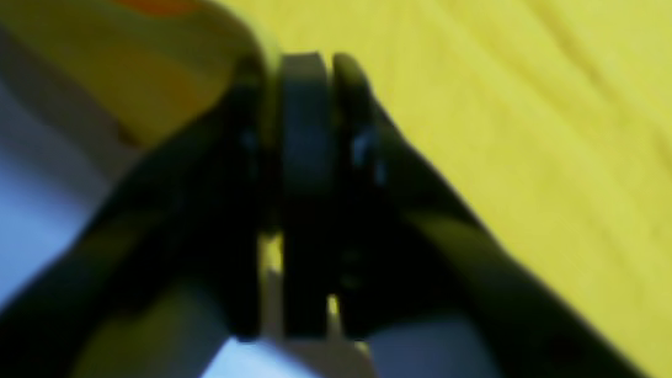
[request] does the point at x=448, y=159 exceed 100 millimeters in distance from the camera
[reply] yes
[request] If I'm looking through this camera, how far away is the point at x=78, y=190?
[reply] 169 millimeters
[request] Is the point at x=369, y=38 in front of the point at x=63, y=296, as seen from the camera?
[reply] no
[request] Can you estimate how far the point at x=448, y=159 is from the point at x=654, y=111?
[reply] 105 millimeters
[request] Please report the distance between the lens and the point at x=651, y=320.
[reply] 266 millimeters
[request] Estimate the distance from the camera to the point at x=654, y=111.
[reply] 277 millimeters
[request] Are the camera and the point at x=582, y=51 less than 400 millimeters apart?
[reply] yes
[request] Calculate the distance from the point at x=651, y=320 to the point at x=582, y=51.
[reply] 104 millimeters
